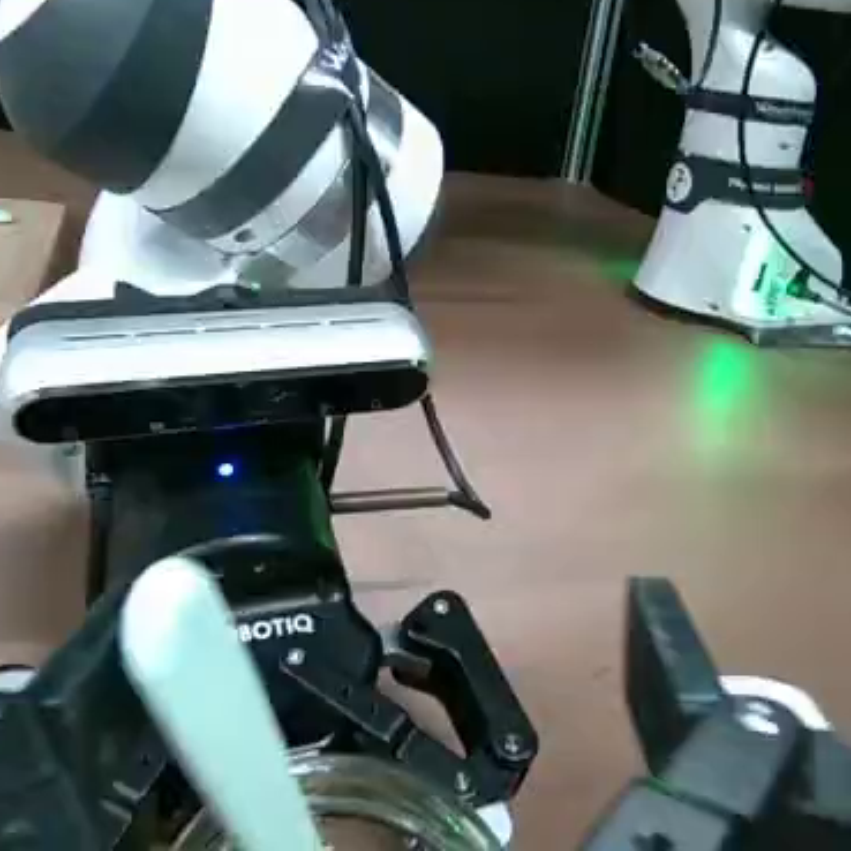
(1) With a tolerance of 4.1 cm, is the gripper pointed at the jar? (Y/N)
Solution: N
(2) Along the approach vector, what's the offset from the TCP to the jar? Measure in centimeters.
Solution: 3.6 cm ahead.
